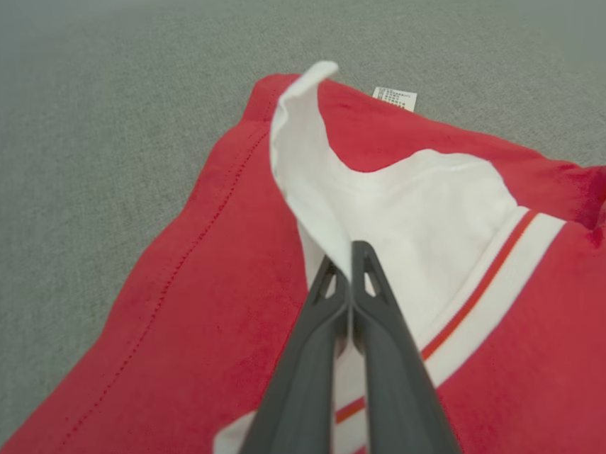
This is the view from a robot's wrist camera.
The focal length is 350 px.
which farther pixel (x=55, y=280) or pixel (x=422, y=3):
pixel (x=422, y=3)
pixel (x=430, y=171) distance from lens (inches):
6.7
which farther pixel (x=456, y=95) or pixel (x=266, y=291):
pixel (x=456, y=95)
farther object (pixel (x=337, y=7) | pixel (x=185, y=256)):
pixel (x=337, y=7)
